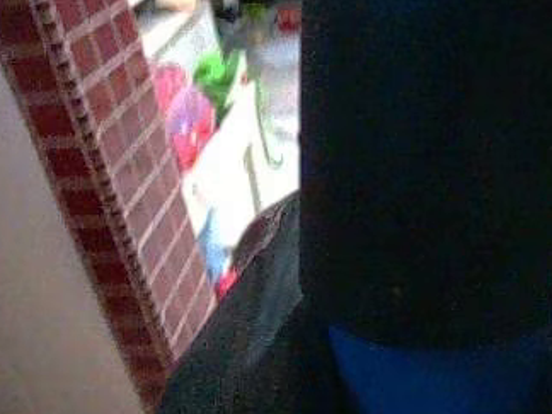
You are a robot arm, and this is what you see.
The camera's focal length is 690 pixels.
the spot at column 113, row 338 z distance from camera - 0.917 meters
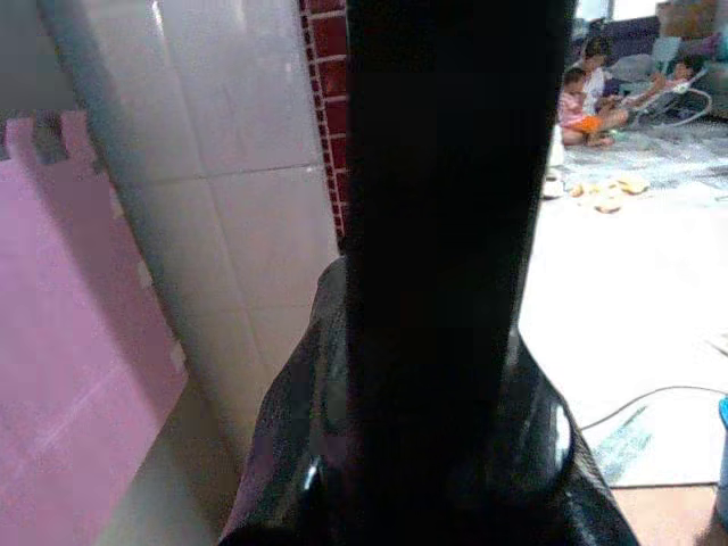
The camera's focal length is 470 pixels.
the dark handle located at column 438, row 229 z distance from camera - 0.053 meters
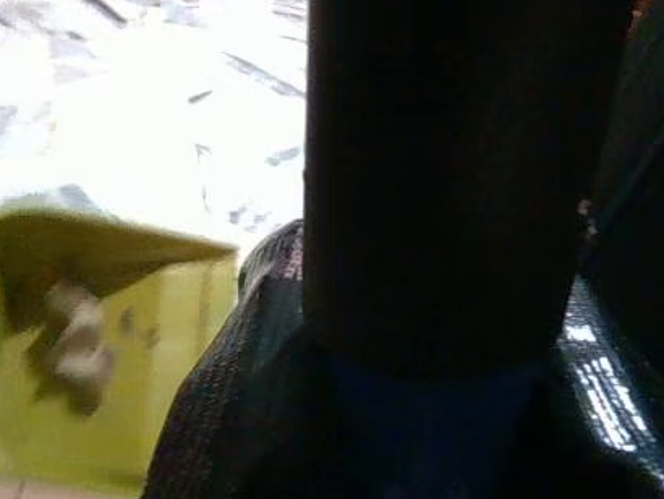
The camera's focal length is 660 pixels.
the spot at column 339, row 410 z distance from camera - 0.063 meters
